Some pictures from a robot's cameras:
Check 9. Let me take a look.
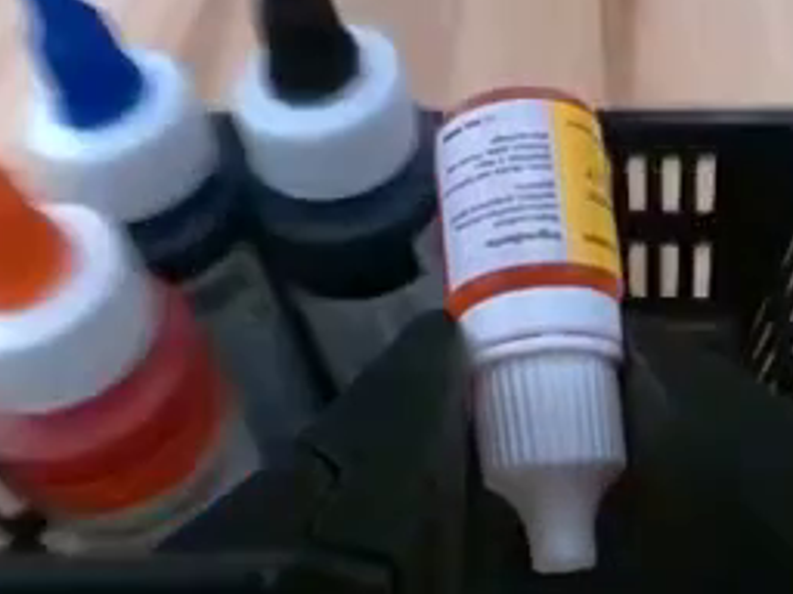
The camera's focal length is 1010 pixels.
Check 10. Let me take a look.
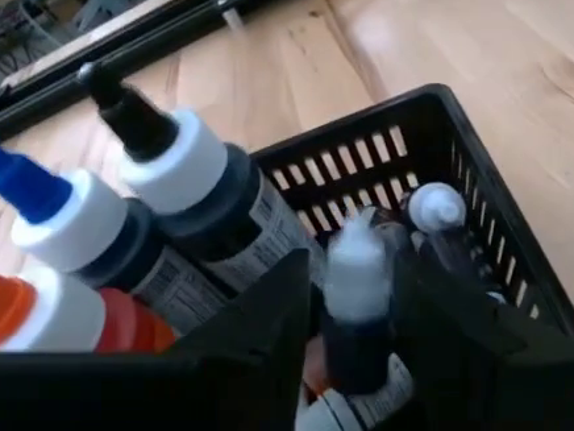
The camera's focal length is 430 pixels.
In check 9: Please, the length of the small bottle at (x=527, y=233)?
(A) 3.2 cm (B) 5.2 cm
(B) 5.2 cm
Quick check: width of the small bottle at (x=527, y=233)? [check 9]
1.6 cm
